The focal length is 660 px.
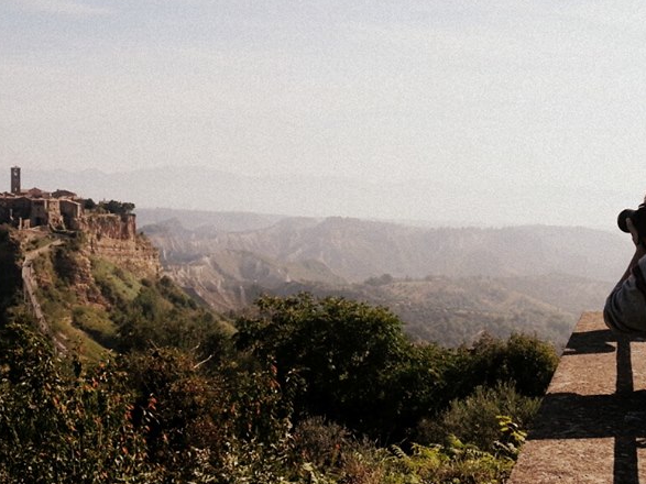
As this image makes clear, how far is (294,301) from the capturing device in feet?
95.4

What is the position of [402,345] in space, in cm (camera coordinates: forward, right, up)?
(2530, 302, -398)

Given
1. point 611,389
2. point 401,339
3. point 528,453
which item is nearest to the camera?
point 528,453

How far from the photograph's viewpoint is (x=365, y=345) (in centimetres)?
2458

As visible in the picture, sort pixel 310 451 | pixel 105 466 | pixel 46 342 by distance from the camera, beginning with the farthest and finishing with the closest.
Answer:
pixel 310 451 > pixel 46 342 > pixel 105 466

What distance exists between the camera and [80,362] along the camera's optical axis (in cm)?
696

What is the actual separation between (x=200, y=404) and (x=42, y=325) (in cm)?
5713

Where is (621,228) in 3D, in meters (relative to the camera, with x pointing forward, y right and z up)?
(3.27, 1.47, 0.07)

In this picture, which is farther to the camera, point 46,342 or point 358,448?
point 358,448

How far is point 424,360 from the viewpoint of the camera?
24695mm

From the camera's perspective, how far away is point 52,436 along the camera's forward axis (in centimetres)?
514

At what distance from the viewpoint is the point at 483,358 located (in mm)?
22554

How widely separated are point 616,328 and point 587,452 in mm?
668

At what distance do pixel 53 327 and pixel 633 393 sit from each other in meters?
64.3

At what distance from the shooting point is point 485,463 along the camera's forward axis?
16.1 ft

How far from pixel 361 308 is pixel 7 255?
2345 inches

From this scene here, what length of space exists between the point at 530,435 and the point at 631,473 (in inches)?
25.3

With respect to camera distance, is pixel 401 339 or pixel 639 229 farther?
pixel 401 339

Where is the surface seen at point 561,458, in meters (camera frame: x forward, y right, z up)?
(2.95, 1.06, -0.96)

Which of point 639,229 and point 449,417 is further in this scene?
point 449,417

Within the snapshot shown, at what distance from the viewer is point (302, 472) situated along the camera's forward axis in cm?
489

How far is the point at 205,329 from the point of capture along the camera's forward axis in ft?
175

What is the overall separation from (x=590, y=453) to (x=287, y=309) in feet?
83.2
